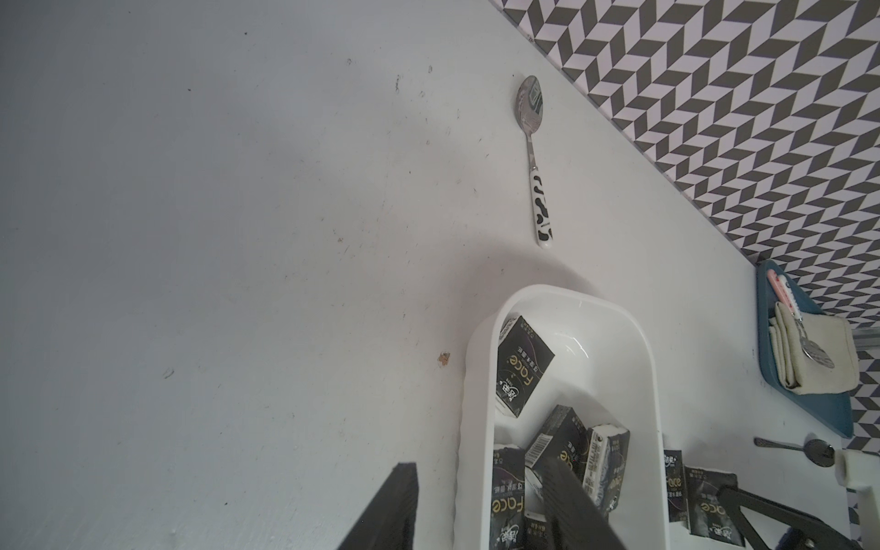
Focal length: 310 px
Operator: Measured from the gripper fingertips, where does the black-and-white handle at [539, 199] sit? Use inches and the camera axes x right, y up, z backward, and give x, y, z.
Robot: (3.6, 5.4, -9.5)
